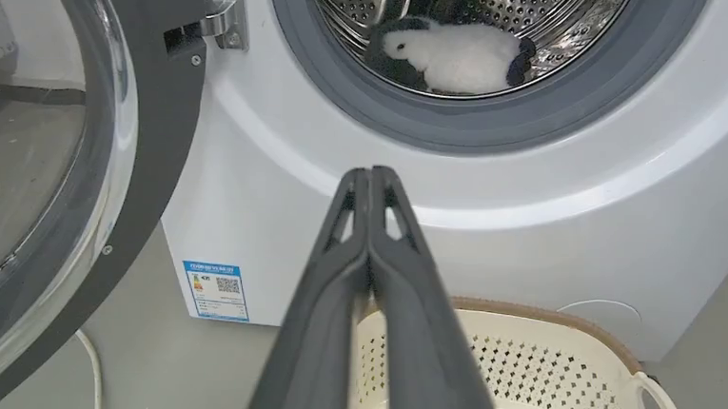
Query: Need the closer of the spot at [170, 339] and the spot at [562, 146] to the camera.
Result: It looks like the spot at [562, 146] is nearer.
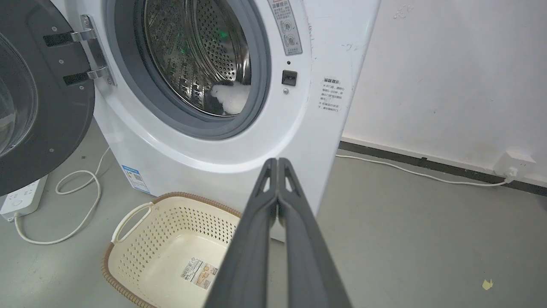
Query: Need the closer of the spot at [343, 174] and the spot at [212, 239] to the camera.
Result: It looks like the spot at [212, 239] is nearer.
